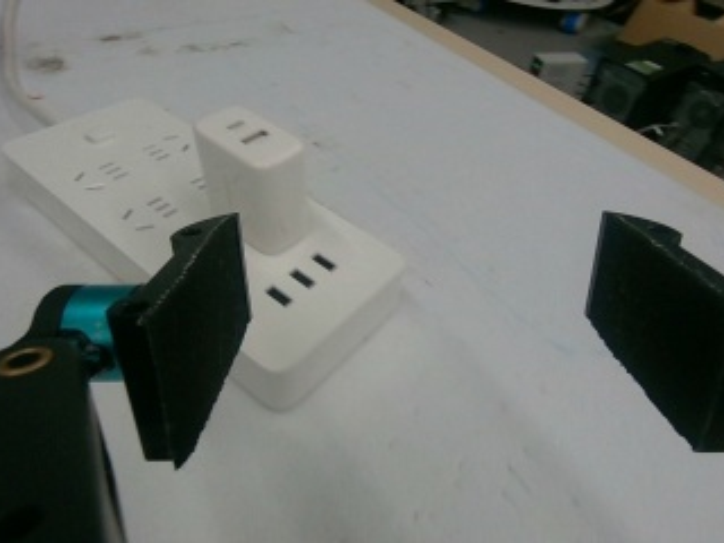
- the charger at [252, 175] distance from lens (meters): 0.197
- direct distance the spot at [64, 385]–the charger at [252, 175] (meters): 0.144
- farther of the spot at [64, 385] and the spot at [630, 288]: spot at [630, 288]
